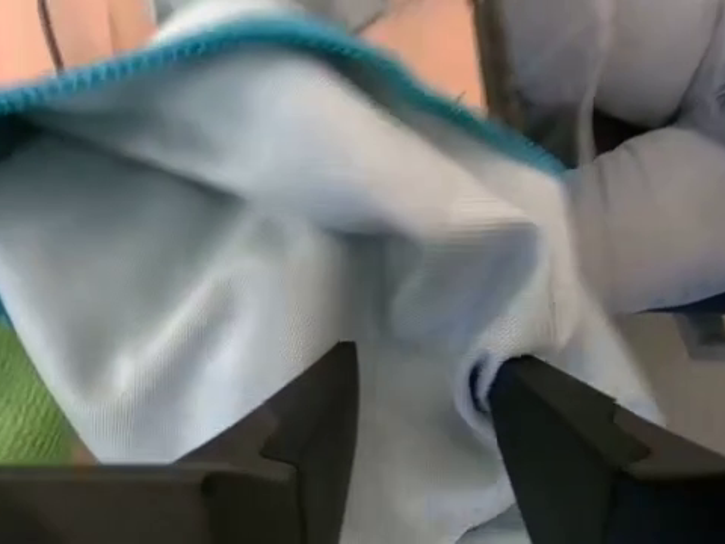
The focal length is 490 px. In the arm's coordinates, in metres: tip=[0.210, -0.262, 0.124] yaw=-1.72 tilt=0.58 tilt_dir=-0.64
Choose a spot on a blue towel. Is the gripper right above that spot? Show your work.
Blue towel: pixel (420, 401)
Going straight down, the gripper lands at: (425, 362)
Offset right in the image: about -0.001 m
Offset up in the image: about -0.008 m
Image right, in the arm's axes = (cos(yaw), sin(yaw)) = (cos(-1.72), sin(-1.72)) = (-0.149, -0.989)
Image up, in the arm's axes = (-sin(yaw), cos(yaw)) = (0.989, -0.149)
Move = offset right * image right + offset up * image up = -0.001 * (-0.149, -0.989) + (-0.008) * (0.989, -0.149) = (-0.008, 0.002) m
New position = tip + move = (0.210, -0.262) + (-0.008, 0.002) = (0.202, -0.260) m
Distance to move = sqrt((-0.008)^2 + 0.002^2) = 0.008 m
Lined up (within 0.02 m)? 0.008 < 0.02, so yes
